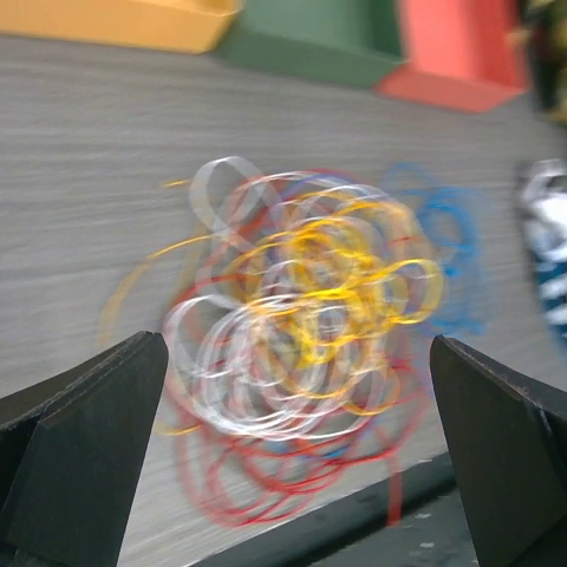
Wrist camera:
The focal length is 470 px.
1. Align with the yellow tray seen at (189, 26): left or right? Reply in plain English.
My answer: left.
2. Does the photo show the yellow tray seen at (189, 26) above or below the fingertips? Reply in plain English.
The yellow tray seen at (189, 26) appears above the fingertips in the photo.
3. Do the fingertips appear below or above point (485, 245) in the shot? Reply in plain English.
In the shot, the fingertips are below point (485, 245).
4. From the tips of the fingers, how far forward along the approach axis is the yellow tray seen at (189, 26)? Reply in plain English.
11.7 inches forward.
